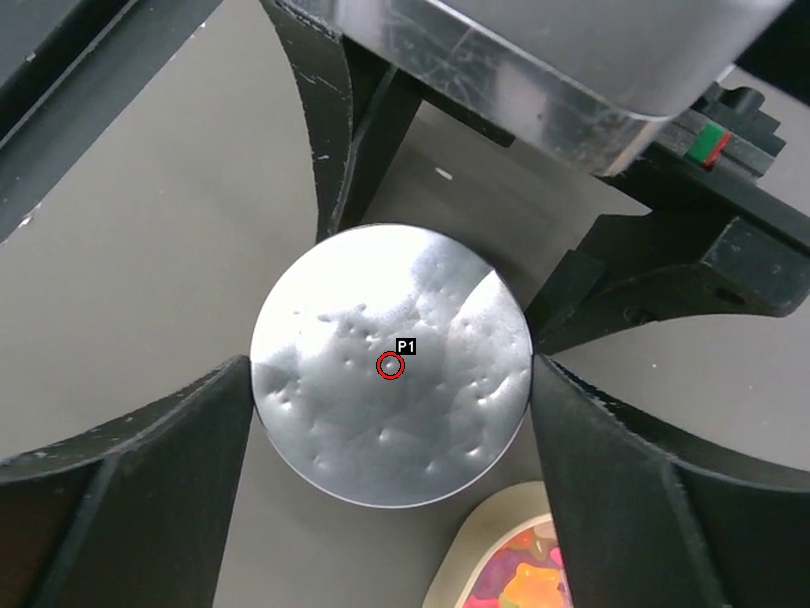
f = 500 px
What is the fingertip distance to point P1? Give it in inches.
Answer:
0.4in
